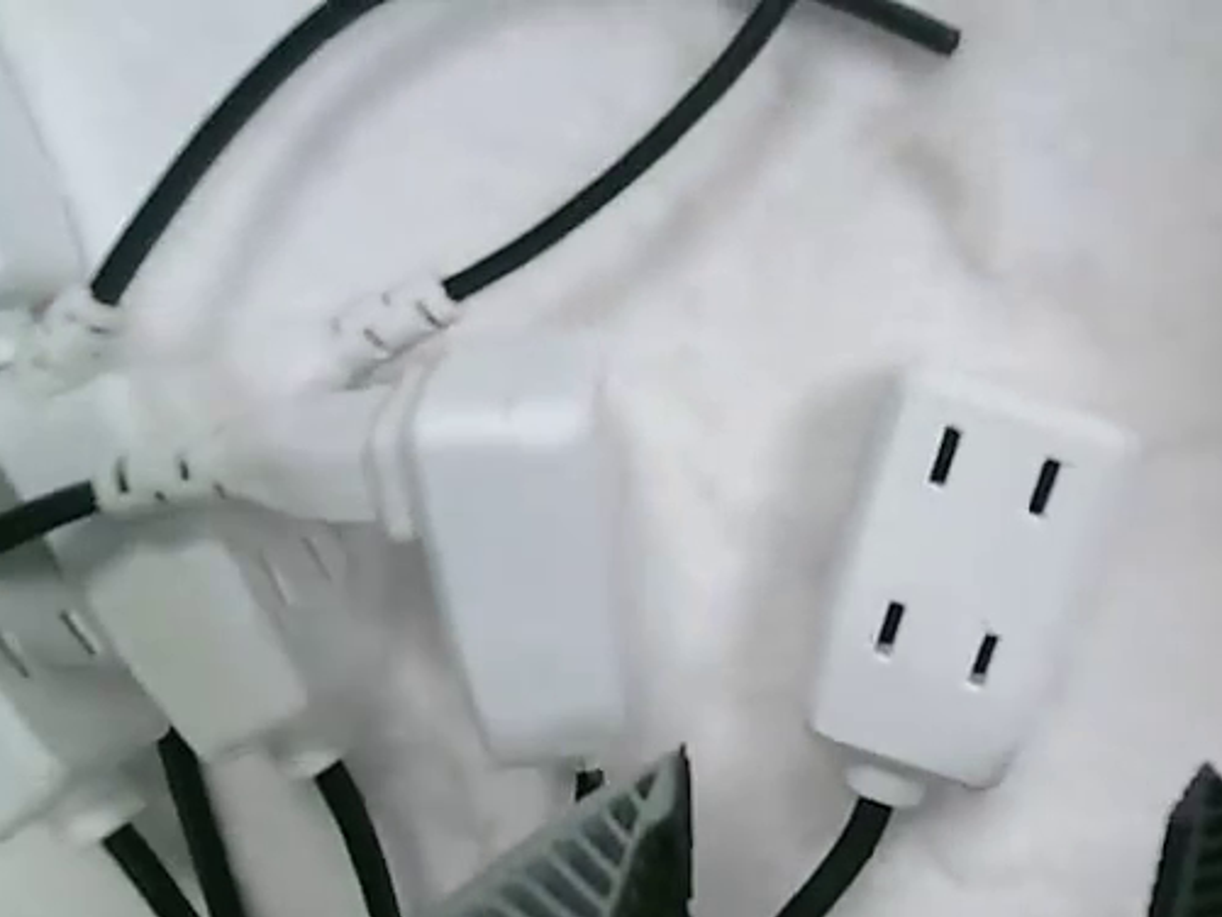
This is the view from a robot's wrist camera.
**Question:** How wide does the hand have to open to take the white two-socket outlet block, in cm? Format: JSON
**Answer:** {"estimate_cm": 2.8}

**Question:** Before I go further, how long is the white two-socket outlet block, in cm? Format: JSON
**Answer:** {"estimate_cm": 4.9}

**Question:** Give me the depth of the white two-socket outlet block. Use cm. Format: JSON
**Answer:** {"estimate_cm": 13.5}

